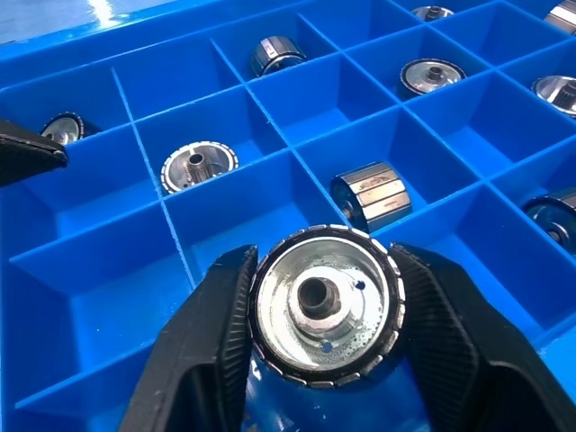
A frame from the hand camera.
Who's farther from the camera here, the point at (321, 291) or the point at (513, 71)?
the point at (513, 71)
Who's farther from the camera here, the point at (369, 16) or the point at (346, 153)?
the point at (369, 16)
Who's farther from the camera here, the point at (336, 359) or the point at (313, 142)?
the point at (313, 142)
The point at (336, 359) to the point at (513, 71), how far?
16.7 cm
How far is the point at (32, 396) from me, looking through this camera?
9.1 cm
Between the point at (369, 16) and the point at (313, 142), how far is it?
12.2 cm
What's the spatial distance between the point at (346, 153) and the point at (321, 291)?
9.2 cm
